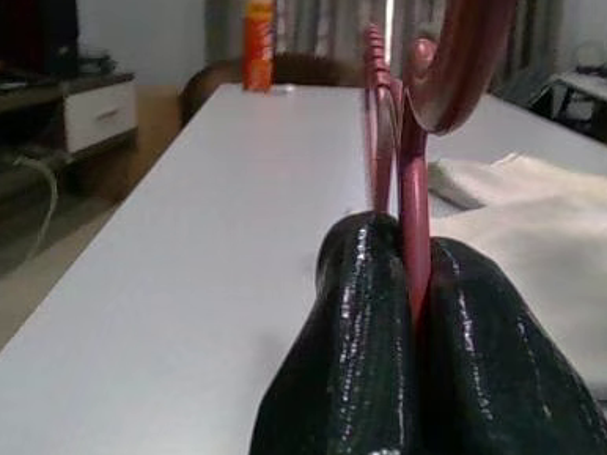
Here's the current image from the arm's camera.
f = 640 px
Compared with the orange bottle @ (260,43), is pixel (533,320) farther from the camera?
no

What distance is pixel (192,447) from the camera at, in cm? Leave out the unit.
28.9

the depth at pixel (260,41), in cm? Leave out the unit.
141.0

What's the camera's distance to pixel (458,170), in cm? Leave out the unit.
69.7

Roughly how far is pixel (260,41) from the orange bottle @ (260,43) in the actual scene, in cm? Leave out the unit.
0.4

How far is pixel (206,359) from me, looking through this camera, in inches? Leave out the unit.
13.9

